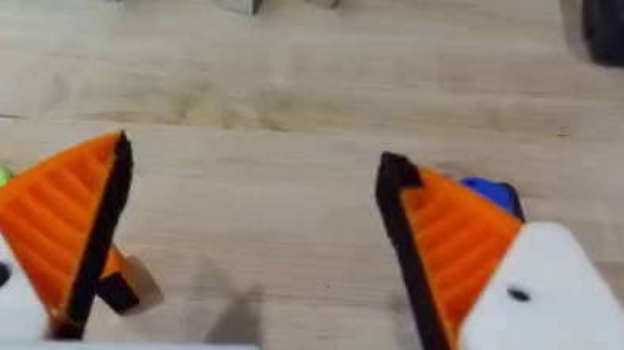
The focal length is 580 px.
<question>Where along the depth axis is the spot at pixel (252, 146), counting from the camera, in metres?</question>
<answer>Depth: 0.463 metres.</answer>
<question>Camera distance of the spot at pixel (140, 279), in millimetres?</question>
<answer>Estimated at 412 millimetres.</answer>
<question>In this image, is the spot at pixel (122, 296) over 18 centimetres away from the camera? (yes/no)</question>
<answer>Yes</answer>
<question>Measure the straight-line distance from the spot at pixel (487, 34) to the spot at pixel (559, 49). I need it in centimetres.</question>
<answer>Close to 6.2 centimetres.</answer>
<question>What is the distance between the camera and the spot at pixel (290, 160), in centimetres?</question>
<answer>46.1 centimetres.</answer>
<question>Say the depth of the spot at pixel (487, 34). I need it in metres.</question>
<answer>0.528 metres.</answer>
